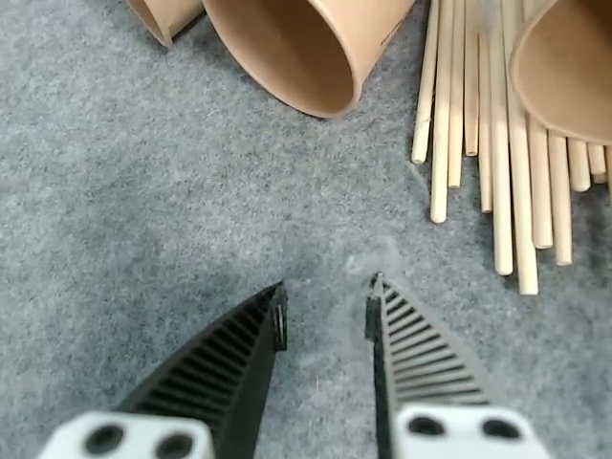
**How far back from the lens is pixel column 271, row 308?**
Approximately 12.3 cm

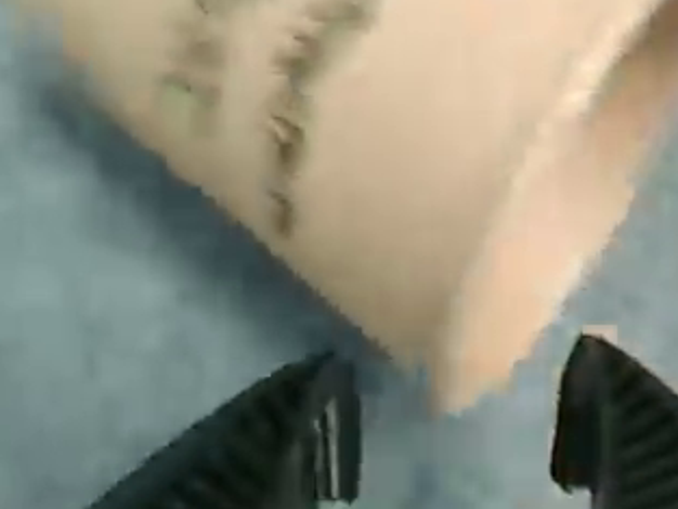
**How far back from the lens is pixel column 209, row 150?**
Approximately 13.7 cm

